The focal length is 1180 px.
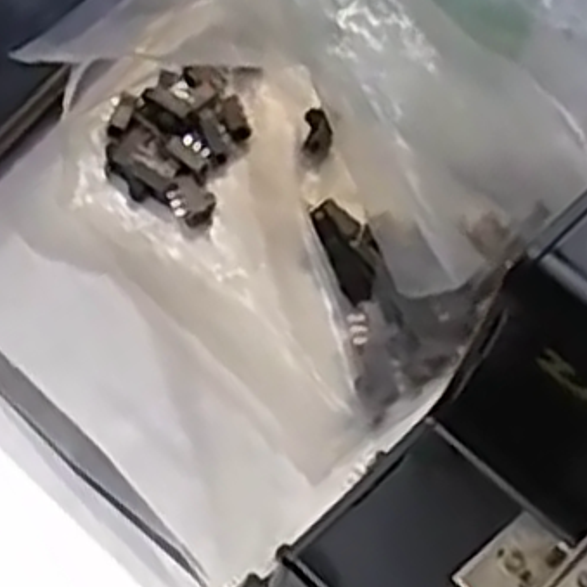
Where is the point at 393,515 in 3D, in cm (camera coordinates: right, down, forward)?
(2.3, 5.1, 27.9)

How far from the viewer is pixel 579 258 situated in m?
0.240

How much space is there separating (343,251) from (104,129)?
9.8cm

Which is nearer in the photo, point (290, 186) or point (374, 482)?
point (374, 482)

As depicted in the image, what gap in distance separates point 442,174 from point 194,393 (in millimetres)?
111

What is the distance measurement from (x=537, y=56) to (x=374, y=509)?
19.0cm

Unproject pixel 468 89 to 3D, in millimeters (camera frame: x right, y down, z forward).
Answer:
(51, -60, 355)

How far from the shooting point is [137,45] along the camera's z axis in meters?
0.410

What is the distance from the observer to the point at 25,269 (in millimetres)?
392

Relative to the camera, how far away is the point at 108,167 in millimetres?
416

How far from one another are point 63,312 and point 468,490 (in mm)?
160

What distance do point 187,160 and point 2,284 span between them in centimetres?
8.0

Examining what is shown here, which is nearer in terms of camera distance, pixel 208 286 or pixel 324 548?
pixel 324 548

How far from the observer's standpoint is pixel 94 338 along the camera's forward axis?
1.253 feet

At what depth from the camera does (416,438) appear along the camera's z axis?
11.39 inches

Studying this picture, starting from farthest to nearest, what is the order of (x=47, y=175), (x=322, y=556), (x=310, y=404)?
(x=47, y=175)
(x=310, y=404)
(x=322, y=556)

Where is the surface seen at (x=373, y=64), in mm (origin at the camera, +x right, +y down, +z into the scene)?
(22, -64, 332)

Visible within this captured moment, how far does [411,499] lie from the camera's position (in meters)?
0.281

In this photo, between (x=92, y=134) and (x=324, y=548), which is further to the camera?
(x=92, y=134)

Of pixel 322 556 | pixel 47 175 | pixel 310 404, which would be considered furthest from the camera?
pixel 47 175

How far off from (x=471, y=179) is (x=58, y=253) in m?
0.145

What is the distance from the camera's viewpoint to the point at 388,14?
343 millimetres

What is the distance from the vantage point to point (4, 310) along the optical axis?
385 mm
